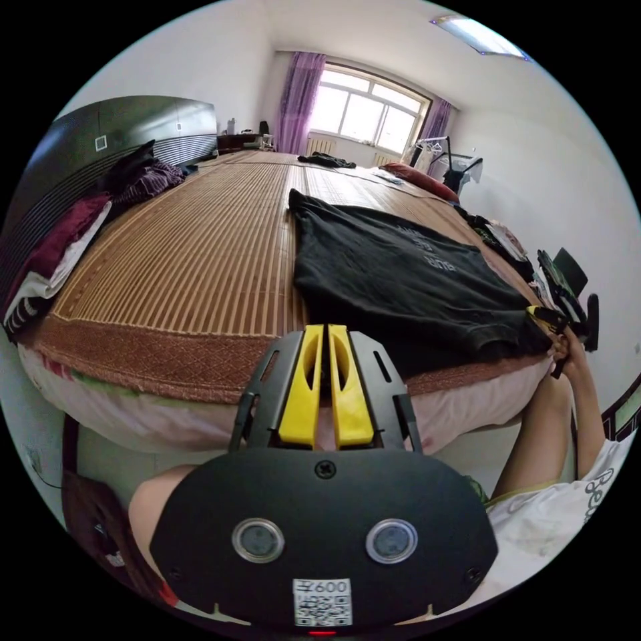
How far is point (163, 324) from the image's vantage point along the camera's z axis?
0.303 metres

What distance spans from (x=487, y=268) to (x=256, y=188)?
1477 millimetres

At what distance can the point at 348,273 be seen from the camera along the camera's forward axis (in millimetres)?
462

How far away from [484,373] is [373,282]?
0.418 meters

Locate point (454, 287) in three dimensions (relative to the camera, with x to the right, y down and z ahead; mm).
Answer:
(463, -144, 570)

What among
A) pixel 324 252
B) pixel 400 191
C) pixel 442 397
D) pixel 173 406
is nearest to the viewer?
pixel 173 406

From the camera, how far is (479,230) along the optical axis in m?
1.344

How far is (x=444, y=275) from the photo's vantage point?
1.960 feet

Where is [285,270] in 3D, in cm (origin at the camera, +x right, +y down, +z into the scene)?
(-10.3, -15.3, 48.0)

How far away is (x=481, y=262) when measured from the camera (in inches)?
35.91

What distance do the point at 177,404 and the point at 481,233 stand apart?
7.632 ft

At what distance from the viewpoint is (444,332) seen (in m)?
0.424

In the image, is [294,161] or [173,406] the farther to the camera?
[294,161]

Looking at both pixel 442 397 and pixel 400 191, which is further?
pixel 400 191

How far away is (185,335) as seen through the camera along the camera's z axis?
12.00 inches

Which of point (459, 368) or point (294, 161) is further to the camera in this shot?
point (294, 161)

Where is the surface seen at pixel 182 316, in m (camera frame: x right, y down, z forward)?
(-0.294, -0.023, 0.327)

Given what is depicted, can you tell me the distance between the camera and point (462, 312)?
1.647 ft

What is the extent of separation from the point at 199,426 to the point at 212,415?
0.040m

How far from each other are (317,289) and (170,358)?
33.1 centimetres

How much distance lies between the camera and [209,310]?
354 mm

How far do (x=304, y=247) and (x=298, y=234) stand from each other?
0.137 metres

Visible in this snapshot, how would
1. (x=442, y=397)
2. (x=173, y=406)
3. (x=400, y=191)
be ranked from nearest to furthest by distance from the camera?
(x=173, y=406) < (x=442, y=397) < (x=400, y=191)
